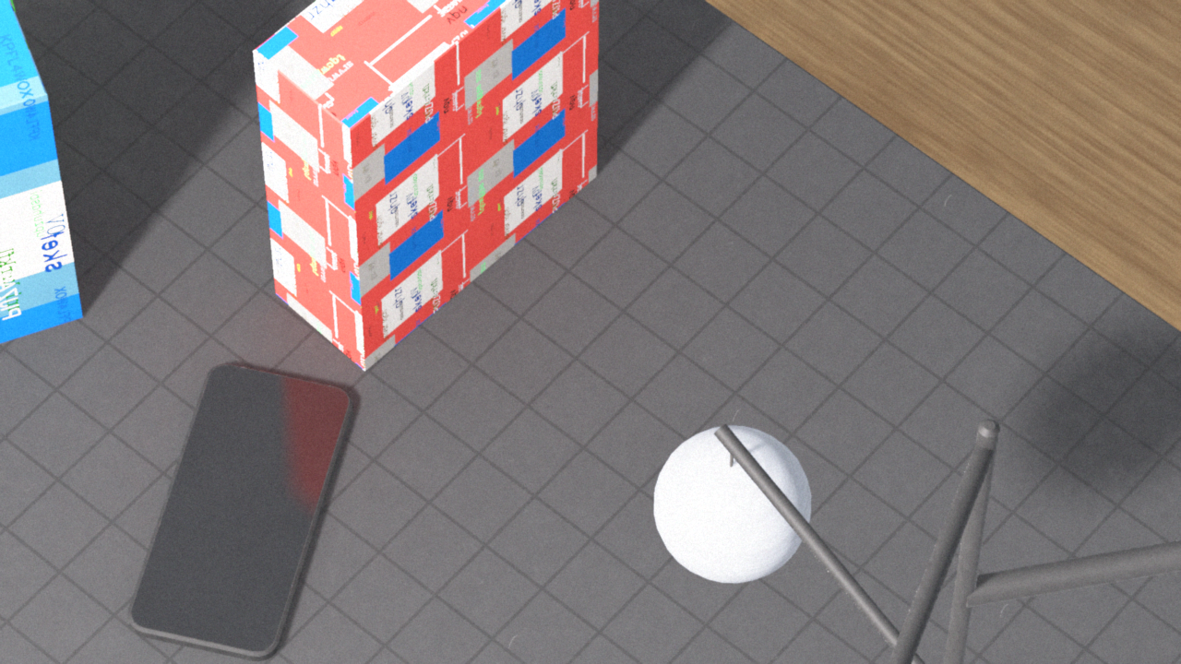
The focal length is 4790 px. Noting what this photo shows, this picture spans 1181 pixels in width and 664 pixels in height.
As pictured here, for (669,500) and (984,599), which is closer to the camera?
(984,599)

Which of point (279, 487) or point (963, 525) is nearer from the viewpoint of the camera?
point (963, 525)

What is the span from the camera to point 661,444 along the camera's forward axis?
2329 mm

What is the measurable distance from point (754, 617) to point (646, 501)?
81 mm

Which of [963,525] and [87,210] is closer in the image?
[963,525]

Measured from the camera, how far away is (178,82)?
2.440m

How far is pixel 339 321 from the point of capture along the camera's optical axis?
233.2 cm

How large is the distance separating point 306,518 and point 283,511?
0.039 ft

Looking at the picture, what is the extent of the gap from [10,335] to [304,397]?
0.151m

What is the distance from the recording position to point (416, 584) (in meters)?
2.287

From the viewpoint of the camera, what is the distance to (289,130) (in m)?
2.224

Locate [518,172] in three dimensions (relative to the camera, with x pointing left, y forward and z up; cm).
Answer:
(3.5, 233.7, 7.8)

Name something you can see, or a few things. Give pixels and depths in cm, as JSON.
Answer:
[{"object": "ball", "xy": [728, 507], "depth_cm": 199.5}]

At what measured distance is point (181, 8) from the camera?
2.464 m

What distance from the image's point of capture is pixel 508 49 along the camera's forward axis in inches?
88.25

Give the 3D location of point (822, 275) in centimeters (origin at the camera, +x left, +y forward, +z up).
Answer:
(-11.5, 238.1, 2.8)

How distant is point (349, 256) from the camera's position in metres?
2.269

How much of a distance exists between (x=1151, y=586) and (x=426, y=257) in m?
0.383
